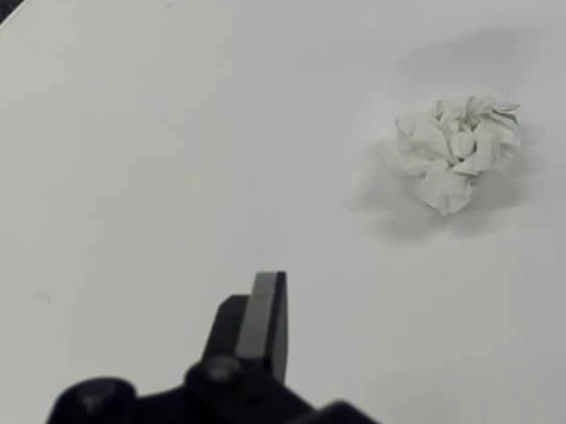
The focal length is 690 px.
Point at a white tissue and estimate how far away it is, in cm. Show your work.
Location: (456, 138)
Opposite edges: (397, 160), (514, 152)
Apparent size = sqrt((514 - 397)^2 + (160 - 152)^2) = 117 px
Physical size: about 4.3 cm
Depth = focal length * physical size / apparent size = 690 * 4.3 / 117 = 25.4 cm
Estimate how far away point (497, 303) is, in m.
0.301
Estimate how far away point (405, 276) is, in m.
0.297
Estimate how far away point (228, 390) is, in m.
0.110
